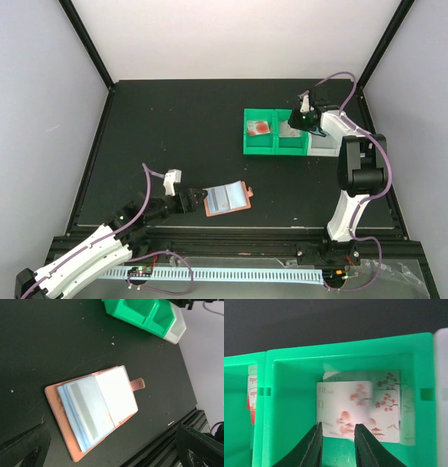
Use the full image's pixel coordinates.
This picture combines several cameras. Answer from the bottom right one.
What lateral and vertical jog brings the TCP onto the line toward the white bin at column 441, row 386? -> 0.054 metres to the right, then 0.039 metres up
Could you estimate how far the white bin at column 441, row 386 is from the camera? -> 0.071 metres
